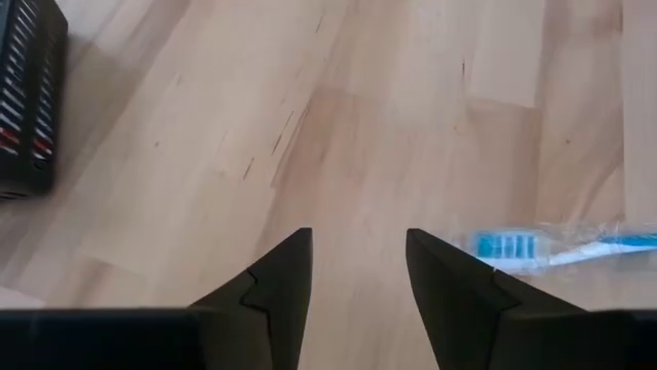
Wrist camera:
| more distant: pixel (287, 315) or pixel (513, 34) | Pixel (513, 34). |
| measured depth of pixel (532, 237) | 16.2 centimetres. |
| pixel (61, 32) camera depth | 21.6 centimetres. |
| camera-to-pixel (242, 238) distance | 17.6 centimetres. |
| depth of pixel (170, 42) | 22.5 centimetres. |
